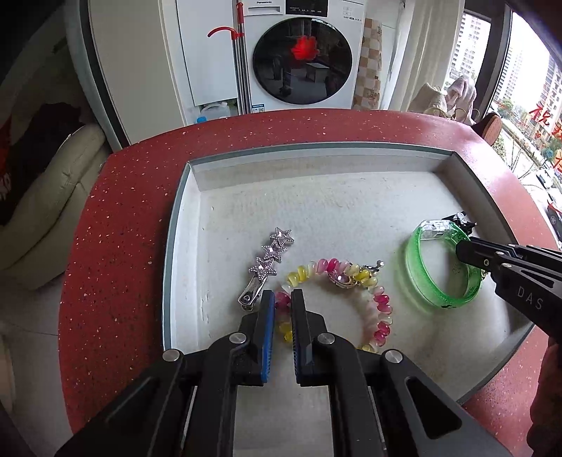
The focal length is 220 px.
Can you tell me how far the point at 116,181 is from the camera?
0.21 meters

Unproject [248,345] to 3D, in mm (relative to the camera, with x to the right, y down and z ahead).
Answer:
(-14, 40, 76)

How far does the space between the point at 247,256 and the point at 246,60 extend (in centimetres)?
84.4

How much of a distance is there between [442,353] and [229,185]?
22.0 centimetres

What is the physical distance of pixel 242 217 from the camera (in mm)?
169

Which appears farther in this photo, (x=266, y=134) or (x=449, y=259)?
(x=266, y=134)

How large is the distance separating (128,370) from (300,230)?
0.17m

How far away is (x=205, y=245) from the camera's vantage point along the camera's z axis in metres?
0.15

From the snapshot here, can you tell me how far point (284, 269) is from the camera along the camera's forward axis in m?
0.14

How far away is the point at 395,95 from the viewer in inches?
34.25

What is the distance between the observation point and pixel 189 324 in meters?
0.12

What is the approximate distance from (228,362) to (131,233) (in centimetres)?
16.7

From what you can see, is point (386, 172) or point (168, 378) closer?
point (168, 378)

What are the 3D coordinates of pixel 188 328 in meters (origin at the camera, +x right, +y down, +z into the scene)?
(-0.056, 0.053, 0.113)

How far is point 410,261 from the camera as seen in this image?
13.9 cm

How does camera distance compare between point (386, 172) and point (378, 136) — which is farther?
point (378, 136)

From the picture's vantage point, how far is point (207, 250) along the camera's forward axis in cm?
15.3
